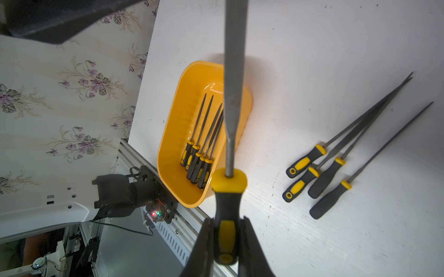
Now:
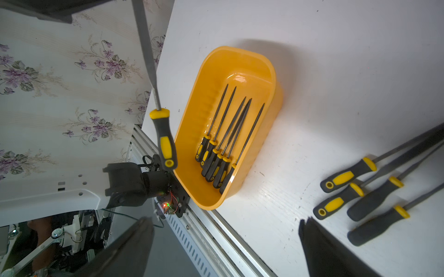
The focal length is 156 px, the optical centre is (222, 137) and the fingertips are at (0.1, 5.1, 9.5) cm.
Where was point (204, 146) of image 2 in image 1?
[188, 152]
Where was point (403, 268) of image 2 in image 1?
[352, 231]
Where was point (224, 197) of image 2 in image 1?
[206, 193]
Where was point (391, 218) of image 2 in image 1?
[339, 191]
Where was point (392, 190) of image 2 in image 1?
[338, 168]
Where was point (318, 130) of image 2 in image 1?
[282, 126]
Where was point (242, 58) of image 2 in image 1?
[217, 71]
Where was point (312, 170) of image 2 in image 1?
[280, 161]
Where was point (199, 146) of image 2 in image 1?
[183, 152]
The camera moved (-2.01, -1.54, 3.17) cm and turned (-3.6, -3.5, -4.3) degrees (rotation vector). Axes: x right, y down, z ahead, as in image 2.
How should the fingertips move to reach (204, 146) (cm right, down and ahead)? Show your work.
Match in image 1: (188, 152)
Lens distortion: small
With the camera's turn undone = (188, 152) rotated by (3.6, 3.5, 4.3) degrees = (197, 140)
Disparity in x = 197 - 204 = -7 px, too small to triangulate
Depth ≈ 34.8 cm
Right of the camera ≈ -3.9 cm
Down from the camera ≈ 1.9 cm
From the fingertips = (right, down, depth) - fingertips = (-3.9, 1.9, 34.8) - (0.1, 5.1, 9.5) = (-4.0, -3.2, 25.3) cm
Between the fingers? no
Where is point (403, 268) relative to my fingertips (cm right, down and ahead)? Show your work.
Match in image 1: (352, 231)
Lens distortion: small
With the camera's turn undone = (352, 231) rotated by (3.6, 3.5, 4.3) degrees = (356, 232)
Disparity in x = 356 - 403 = -47 px
Pixels from centre = 356 - 222 = 134 px
Depth = (focal length × move right - pixels from centre × move ahead) / disparity = (156 × (-2.01) - 134 × 3.17) / (-47) = (-313.56 - 424.78) / (-47) = -738.34 / (-47) = 15.7 cm
Right of the camera ≈ 18.2 cm
Down from the camera ≈ 12.4 cm
From the fingertips = (right, down, depth) - fingertips = (18.2, 12.4, 15.7) - (0.1, 5.1, 9.5) = (18.1, 7.3, 6.2) cm
Between the fingers? no
